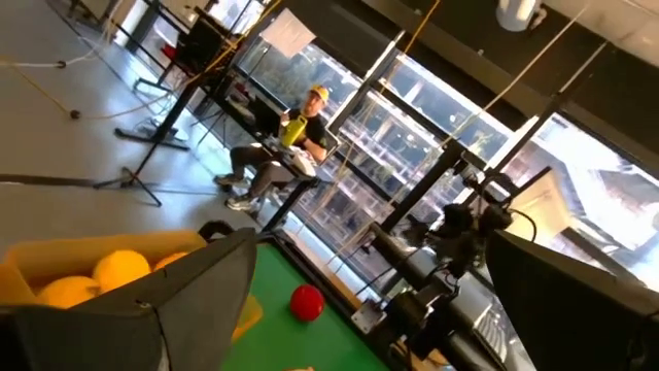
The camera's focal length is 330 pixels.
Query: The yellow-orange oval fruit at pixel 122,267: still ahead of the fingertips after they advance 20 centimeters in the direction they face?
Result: Yes
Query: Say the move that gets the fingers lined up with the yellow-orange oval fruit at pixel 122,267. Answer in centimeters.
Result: 26.4 centimeters left, 16.9 centimeters down
